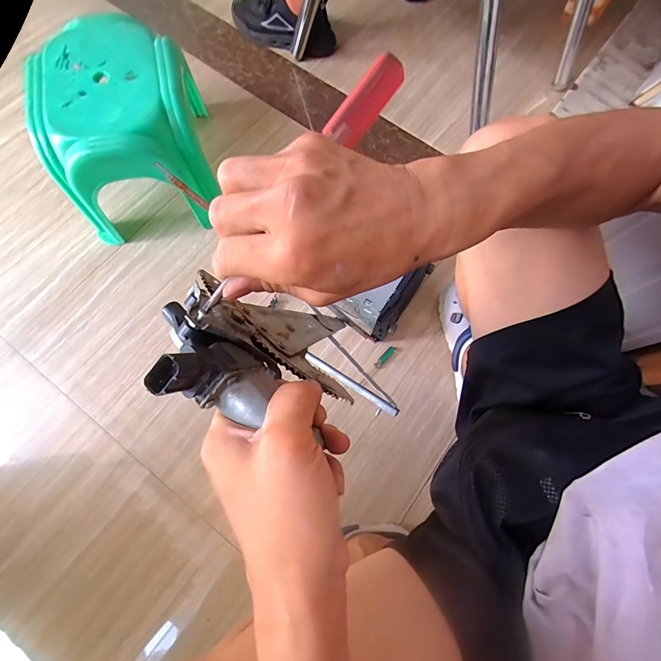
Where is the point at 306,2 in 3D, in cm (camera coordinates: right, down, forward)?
(-4.6, -65.0, 70.6)

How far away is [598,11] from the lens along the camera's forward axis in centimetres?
90.3

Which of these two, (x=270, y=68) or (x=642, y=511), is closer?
(x=642, y=511)

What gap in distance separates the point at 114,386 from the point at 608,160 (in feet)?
2.555

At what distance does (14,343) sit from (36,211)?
29.4 cm

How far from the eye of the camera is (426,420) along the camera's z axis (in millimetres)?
660

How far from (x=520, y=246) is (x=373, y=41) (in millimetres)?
739

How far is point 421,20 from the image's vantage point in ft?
2.655

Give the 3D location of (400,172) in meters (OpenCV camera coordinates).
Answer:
(0.039, -0.088, 0.196)

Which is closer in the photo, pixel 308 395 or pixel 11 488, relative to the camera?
pixel 308 395

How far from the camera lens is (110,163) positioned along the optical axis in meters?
0.578

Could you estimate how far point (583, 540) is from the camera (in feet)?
0.987

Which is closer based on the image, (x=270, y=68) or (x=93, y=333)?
(x=93, y=333)

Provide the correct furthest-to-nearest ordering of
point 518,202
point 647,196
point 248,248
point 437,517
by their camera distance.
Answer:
point 437,517, point 647,196, point 518,202, point 248,248

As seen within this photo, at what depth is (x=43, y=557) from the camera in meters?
0.560

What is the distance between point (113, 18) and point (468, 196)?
0.777 m

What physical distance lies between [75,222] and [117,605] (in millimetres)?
724

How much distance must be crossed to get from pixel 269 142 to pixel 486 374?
0.667m

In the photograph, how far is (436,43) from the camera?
0.856 meters

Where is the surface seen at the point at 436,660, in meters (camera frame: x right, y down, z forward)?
(0.080, 0.247, 0.251)

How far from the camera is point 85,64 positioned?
1.931 feet

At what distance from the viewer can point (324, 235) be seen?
16.9 cm

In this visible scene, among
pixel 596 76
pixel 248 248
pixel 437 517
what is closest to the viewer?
pixel 248 248
